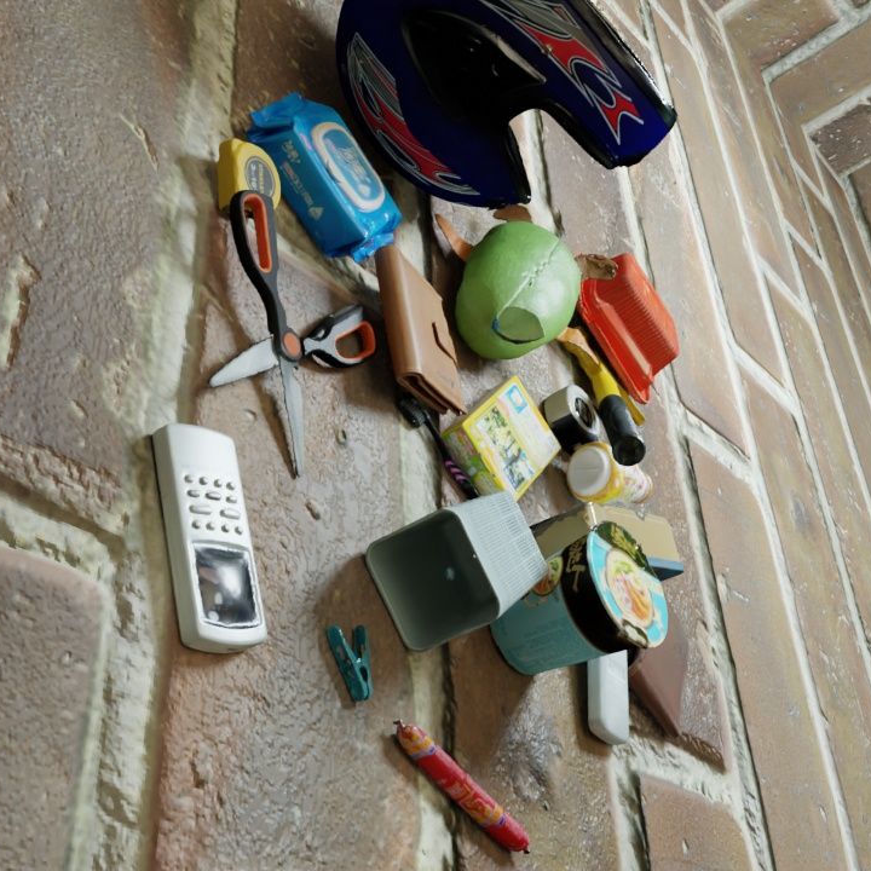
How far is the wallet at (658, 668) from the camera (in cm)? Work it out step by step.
Endpoints: (670, 612), (657, 722)
Real size ≈ 10.9 cm
Size in pixels = √((670 − 657)² + (722 − 612)²) = 111 px
Focal length ≈ 1110 px
Distance = focal length × real size / size in pixels = 1110 × 10.9 / 111 = 109.0 cm
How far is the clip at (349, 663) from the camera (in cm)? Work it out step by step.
Endpoints: (356, 626), (362, 701)
Real size ≈ 5.2 cm
Size in pixels = √((362 − 356)² + (701 − 626)²) = 75 px
Distance = focal length × real size / size in pixels = 1110 × 5.2 / 75 = 77.0 cm
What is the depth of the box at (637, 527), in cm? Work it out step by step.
Endpoints: (531, 526), (680, 555)
Real size ≈ 14.2 cm
Size in pixels = √((680 − 531)² + (555 − 526)²) = 152 px
Distance = focal length × real size / size in pixels = 1110 × 14.2 / 152 = 103.7 cm
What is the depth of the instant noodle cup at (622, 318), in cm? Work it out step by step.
Endpoints: (581, 283), (650, 397)
Real size ≈ 15.9 cm
Size in pixels = √((650 − 581)² + (397 − 283)²) = 133 px
Distance = focal length × real size / size in pixels = 1110 × 15.9 / 133 = 132.7 cm
